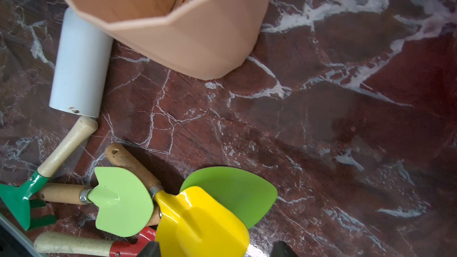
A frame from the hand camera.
How big is the sideways gap from the hand to the yellow scoop at pixel (202,240), and which way? left by 1.3 cm
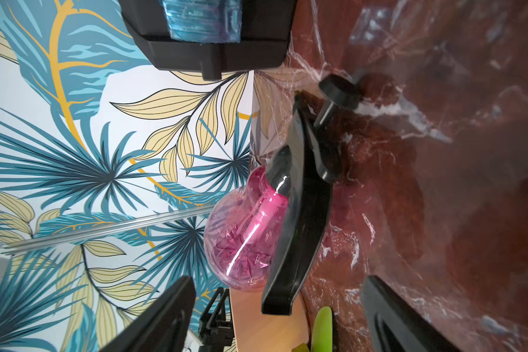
How big is the sideways gap from the hand to the lime-green trowel at pixel (322,328), and which way? right by 6.0 cm
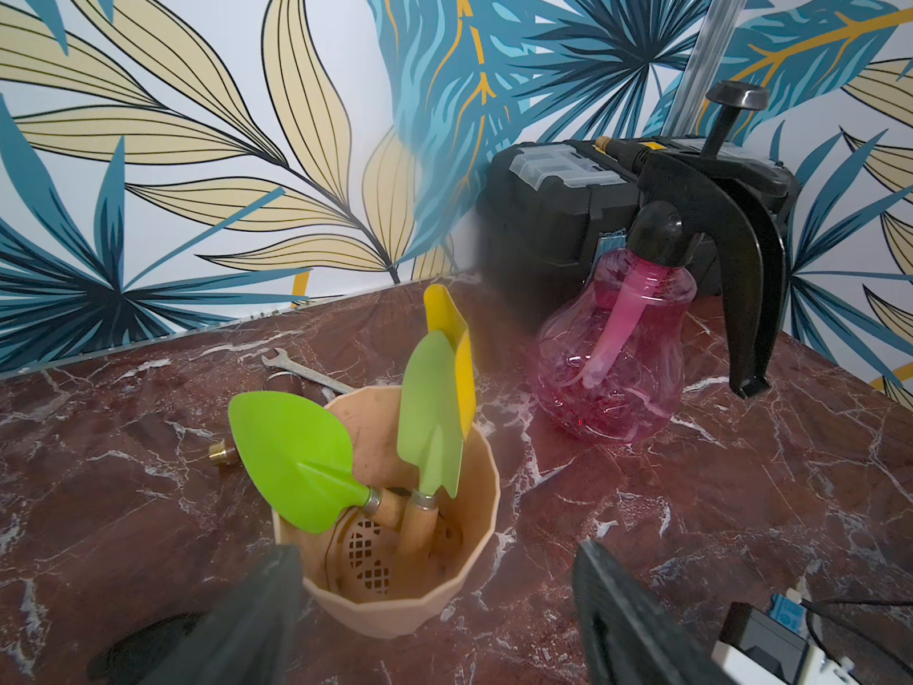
How big is the sideways gap from the hand to the peach plastic pot at pixel (403,615), and which way? left by 1.6 cm
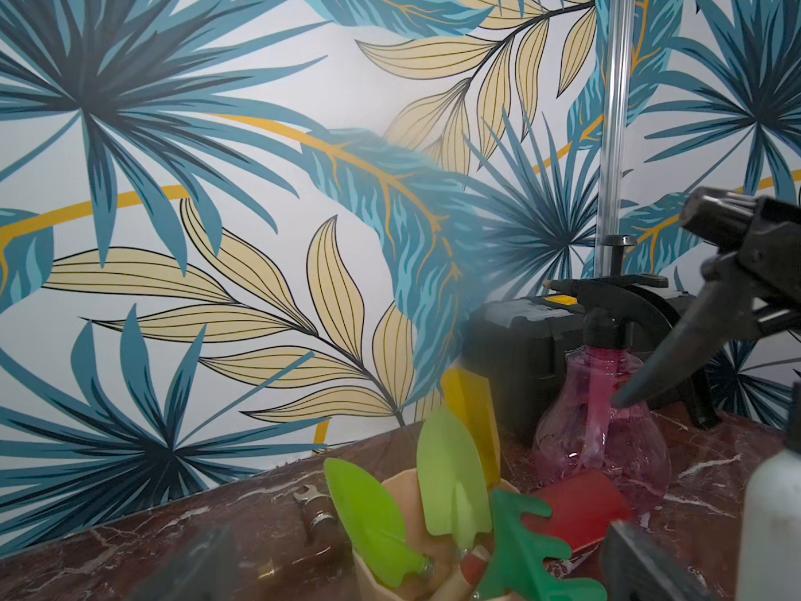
How big is the sideways gap from the hand to the pink spray bottle at pixel (599,444), and which way? right by 20.8 cm
